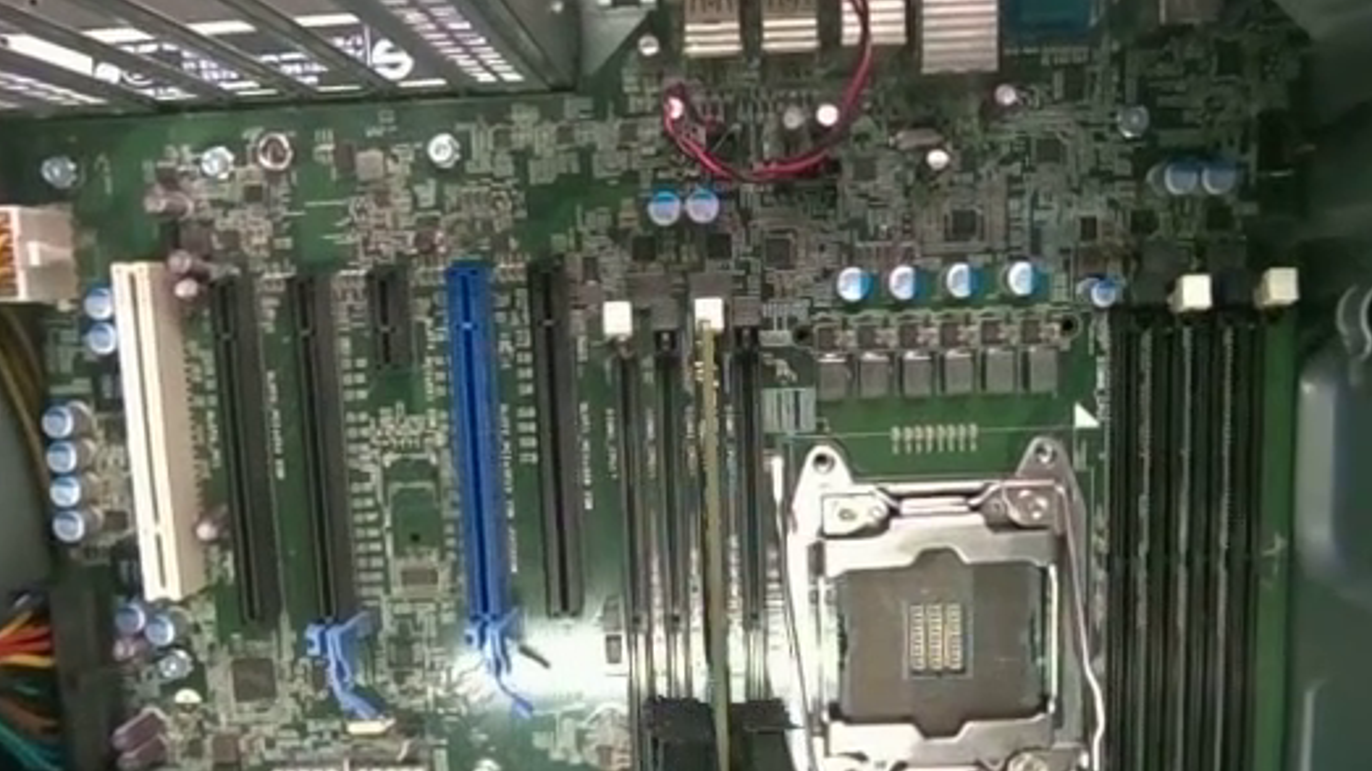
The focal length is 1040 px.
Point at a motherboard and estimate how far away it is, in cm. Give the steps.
Position in the image: (518, 468)
Endpoints: (60, 505), (1288, 430)
Size in the image = √((1288 - 60)² + (505 - 430)²) = 1230 px
Actual size ≈ 31.6 cm
Distance = focal length · actual size / size in the image = 1040 · 31.6 / 1230 = 26.7 cm
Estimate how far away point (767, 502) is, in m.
0.27
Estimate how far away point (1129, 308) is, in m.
0.25
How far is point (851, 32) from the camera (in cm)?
22.6
